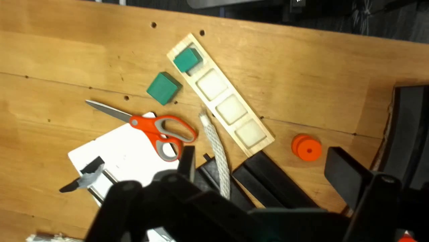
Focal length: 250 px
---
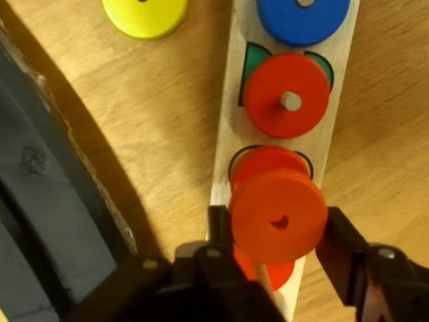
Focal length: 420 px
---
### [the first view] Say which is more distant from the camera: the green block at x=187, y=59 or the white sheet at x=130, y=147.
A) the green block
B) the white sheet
B)

